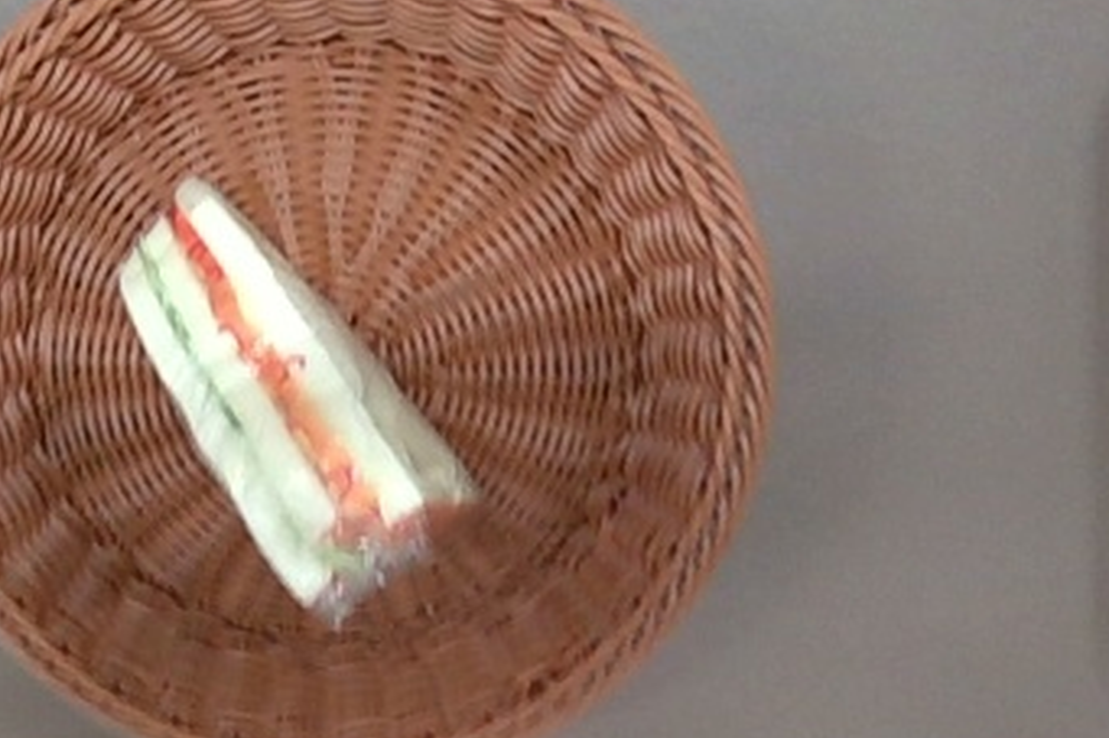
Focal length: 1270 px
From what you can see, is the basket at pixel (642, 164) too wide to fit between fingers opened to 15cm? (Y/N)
Y
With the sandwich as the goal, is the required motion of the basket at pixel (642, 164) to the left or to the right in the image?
left
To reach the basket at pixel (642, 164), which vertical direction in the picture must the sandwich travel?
up
